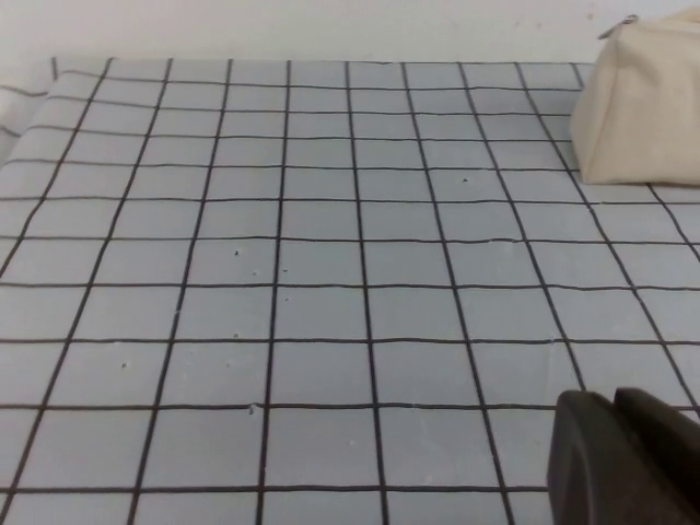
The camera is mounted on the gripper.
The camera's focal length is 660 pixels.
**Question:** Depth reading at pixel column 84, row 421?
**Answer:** About 29.7 cm.

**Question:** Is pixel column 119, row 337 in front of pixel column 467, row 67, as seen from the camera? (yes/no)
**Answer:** Yes.

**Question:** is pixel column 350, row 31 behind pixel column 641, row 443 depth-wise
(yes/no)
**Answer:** Yes.

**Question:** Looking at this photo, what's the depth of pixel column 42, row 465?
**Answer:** About 28.0 cm.

